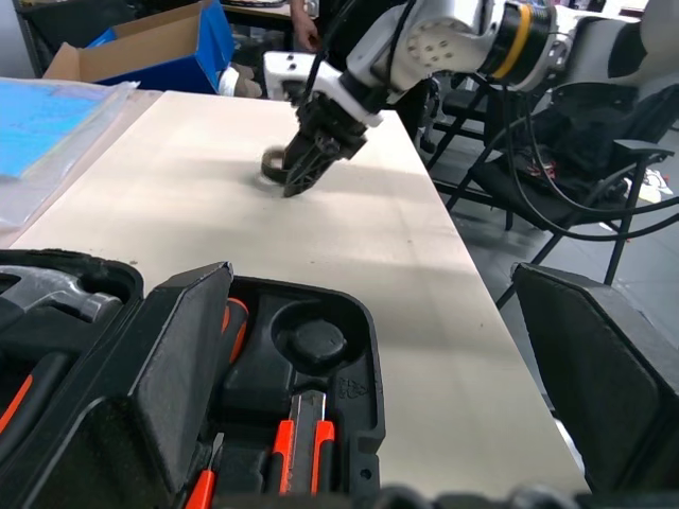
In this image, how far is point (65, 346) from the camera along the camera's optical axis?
21.6 centimetres

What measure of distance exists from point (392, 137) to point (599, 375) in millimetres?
569

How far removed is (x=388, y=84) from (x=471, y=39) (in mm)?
70

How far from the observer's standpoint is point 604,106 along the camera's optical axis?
0.305m

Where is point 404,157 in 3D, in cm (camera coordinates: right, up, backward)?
(8.5, 12.7, -54.5)

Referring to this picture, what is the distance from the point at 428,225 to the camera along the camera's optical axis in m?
0.411

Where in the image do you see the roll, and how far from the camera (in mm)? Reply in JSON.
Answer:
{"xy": [271, 164], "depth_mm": 442}

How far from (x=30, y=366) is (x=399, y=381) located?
0.197 meters

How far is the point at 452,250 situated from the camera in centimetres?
37.8

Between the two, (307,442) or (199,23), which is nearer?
(307,442)

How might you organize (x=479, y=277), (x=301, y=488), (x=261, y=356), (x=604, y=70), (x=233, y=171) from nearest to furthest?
(x=301, y=488) → (x=261, y=356) → (x=604, y=70) → (x=479, y=277) → (x=233, y=171)

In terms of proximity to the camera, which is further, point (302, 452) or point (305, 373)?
point (305, 373)

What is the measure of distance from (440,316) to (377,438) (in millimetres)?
132

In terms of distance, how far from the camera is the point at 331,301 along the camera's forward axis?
27.0 cm

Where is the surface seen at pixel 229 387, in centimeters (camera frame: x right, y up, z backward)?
(-5.6, -6.7, -21.4)

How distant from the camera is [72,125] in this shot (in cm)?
48.7

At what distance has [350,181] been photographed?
1.534ft

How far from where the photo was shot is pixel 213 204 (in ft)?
1.301
